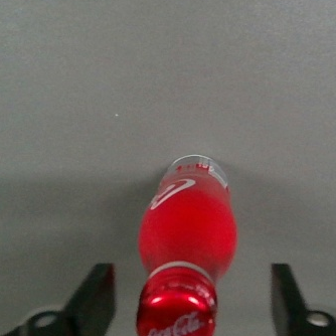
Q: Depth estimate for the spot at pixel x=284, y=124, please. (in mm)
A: Somewhere near 294 mm.
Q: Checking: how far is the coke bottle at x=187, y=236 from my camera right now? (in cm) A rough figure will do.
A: Estimated at 17 cm.
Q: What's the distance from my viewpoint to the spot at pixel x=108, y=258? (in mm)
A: About 325 mm.
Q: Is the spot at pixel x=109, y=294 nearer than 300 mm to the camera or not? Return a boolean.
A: true
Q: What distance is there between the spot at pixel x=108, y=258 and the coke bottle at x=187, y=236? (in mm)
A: approx 172 mm
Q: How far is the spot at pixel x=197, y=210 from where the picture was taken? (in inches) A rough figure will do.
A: Its depth is about 7 in.
